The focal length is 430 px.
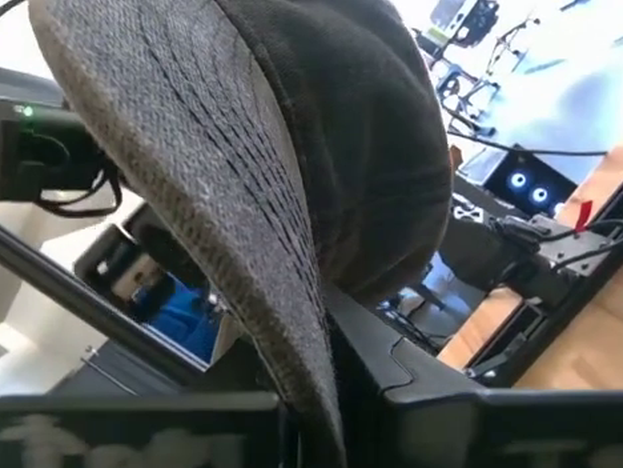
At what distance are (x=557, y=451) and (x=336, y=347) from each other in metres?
0.05

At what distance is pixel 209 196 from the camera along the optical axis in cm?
6.7

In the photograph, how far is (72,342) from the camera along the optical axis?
338.5 centimetres

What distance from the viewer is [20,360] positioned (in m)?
3.33

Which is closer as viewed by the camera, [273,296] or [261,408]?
[261,408]

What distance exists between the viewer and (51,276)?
53.8cm

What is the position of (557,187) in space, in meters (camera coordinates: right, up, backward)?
(1.134, 0.216, -2.102)

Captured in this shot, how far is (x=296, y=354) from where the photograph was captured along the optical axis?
0.208 ft

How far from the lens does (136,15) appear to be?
74mm

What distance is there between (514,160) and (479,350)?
175.5cm

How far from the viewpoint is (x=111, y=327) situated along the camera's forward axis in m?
0.55

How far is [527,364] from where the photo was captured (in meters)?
0.55

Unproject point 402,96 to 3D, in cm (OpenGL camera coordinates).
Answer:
(2.9, 4.5, -14.4)

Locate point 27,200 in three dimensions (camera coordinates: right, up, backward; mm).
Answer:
(-175, 20, -251)

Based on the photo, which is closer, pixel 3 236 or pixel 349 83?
pixel 349 83

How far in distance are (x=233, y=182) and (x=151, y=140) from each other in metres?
0.02

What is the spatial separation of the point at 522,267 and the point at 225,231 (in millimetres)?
547

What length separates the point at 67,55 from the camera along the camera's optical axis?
58 millimetres

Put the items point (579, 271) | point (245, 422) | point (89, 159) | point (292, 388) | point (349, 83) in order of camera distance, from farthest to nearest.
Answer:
1. point (579, 271)
2. point (89, 159)
3. point (349, 83)
4. point (292, 388)
5. point (245, 422)

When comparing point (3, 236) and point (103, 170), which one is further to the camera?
point (3, 236)

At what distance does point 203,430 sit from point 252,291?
0.103 ft

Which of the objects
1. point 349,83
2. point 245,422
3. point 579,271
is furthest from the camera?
point 579,271

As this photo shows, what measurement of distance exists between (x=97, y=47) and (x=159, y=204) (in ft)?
0.09
